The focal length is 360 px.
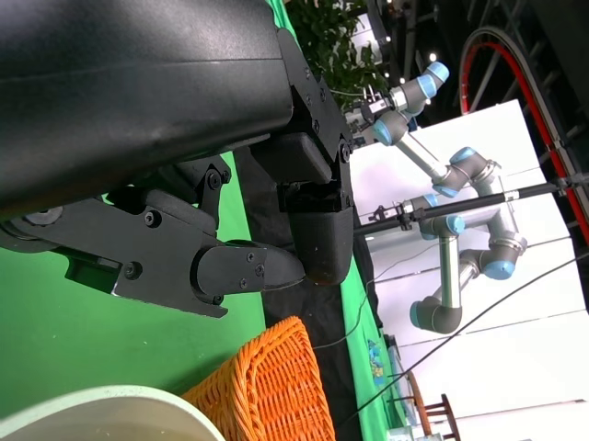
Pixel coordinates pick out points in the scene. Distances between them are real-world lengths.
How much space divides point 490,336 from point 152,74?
7.395ft

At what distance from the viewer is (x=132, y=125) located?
2.77 inches

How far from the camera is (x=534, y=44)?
427.8 centimetres

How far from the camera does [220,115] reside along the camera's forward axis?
89mm

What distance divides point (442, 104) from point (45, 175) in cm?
650.7

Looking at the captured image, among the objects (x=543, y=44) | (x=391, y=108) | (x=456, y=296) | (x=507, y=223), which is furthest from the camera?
(x=543, y=44)

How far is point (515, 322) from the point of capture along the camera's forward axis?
1919 mm

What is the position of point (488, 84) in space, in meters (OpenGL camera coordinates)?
(2.856, 2.073, -5.397)

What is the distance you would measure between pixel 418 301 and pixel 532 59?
4353mm

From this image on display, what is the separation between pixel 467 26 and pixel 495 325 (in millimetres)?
5344

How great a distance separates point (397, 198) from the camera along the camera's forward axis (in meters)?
2.094

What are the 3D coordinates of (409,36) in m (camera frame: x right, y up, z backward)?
(1.948, 3.306, -6.356)

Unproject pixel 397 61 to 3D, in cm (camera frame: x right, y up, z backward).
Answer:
(176.9, 292.0, -649.9)

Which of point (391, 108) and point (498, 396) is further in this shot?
point (498, 396)

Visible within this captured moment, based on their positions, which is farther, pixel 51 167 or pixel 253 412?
pixel 253 412

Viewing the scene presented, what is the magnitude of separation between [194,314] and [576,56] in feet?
15.091

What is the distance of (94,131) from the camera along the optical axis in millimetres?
65

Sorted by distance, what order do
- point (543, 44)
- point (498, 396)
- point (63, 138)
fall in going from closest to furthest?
point (63, 138) → point (498, 396) → point (543, 44)

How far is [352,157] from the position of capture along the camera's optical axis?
6.990 ft

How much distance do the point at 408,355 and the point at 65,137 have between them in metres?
2.214

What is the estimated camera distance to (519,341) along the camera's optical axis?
74.64 inches

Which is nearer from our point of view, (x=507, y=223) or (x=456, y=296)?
(x=456, y=296)

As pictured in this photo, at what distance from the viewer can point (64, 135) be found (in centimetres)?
6.2
